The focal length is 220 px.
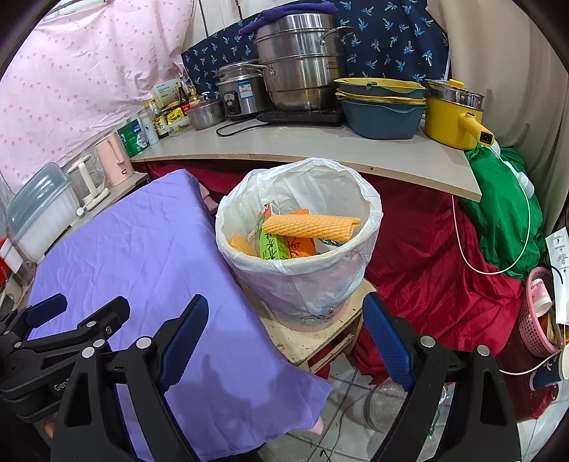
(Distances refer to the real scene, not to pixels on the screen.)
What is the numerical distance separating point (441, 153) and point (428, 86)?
0.193m

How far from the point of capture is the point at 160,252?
0.338 m

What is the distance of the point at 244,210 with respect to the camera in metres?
0.395

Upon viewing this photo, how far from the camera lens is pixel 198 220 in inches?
15.55

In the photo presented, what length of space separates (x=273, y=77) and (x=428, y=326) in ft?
2.826

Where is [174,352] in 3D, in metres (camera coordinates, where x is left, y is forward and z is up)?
(0.042, 0.067, -0.043)

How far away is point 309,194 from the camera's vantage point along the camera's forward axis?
1.440 feet

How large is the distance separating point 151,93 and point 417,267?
1.602 m

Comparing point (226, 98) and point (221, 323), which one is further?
point (226, 98)

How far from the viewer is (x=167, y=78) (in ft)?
3.150

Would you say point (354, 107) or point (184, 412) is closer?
point (184, 412)

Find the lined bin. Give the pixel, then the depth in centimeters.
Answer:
(298, 249), 32.9 centimeters

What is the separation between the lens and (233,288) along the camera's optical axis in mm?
277

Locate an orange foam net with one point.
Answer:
[312, 226]

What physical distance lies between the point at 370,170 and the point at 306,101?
1.139 feet

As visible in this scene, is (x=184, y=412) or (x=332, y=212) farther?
(x=332, y=212)

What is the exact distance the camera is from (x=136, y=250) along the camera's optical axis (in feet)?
1.156

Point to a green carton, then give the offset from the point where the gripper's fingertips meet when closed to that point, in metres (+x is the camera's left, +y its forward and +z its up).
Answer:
(274, 246), offset (0.018, 0.188, 0.026)

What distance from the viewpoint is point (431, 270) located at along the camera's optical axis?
54.5 cm

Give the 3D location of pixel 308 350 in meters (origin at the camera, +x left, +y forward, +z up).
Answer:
(-0.045, 0.406, -0.227)
